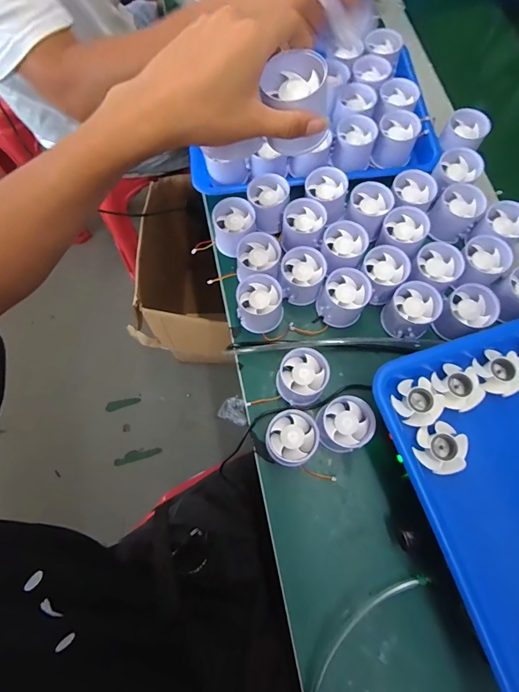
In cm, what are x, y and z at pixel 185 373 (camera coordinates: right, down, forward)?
(-23.6, 8.9, 118.8)

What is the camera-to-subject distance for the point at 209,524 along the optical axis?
20.90 inches

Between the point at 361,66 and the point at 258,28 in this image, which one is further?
the point at 361,66

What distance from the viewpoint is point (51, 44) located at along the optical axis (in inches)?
17.72

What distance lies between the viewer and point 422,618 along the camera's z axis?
35.8 centimetres

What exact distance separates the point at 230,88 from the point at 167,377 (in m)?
1.017

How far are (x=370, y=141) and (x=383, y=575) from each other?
511 millimetres

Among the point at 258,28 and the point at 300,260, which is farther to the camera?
the point at 300,260

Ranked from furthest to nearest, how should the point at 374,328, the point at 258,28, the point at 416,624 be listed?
1. the point at 374,328
2. the point at 416,624
3. the point at 258,28

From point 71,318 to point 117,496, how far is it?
0.656 metres

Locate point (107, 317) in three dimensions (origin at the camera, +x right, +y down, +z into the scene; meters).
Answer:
(-0.596, -0.111, 1.453)

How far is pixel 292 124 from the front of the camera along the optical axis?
27.9 centimetres

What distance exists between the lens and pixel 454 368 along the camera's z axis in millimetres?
352

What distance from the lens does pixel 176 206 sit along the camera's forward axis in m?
0.945

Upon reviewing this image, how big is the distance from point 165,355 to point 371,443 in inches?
35.45

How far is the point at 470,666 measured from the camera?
34.6cm

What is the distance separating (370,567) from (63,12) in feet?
2.402

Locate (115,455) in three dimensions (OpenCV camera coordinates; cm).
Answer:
(-43.7, 33.3, 112.6)

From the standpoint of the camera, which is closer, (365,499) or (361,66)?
(365,499)

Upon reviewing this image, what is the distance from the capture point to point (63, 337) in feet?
4.399

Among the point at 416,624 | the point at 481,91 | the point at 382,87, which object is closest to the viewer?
the point at 416,624

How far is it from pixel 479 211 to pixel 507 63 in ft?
4.003

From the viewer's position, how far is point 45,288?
1.234 metres
